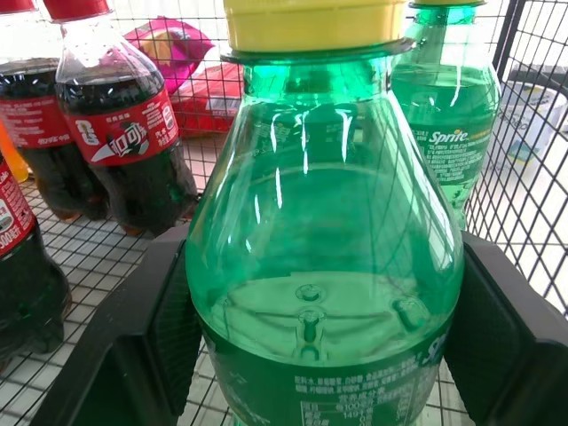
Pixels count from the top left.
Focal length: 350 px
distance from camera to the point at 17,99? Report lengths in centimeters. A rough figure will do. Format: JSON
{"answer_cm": 22}
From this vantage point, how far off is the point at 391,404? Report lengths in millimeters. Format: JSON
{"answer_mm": 65}
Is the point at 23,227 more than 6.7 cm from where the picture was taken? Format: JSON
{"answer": true}
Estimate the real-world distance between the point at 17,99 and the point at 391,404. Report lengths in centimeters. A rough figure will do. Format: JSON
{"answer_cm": 26}
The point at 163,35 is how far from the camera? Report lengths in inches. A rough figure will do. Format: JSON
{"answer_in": 16}
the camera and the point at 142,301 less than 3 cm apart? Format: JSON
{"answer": false}
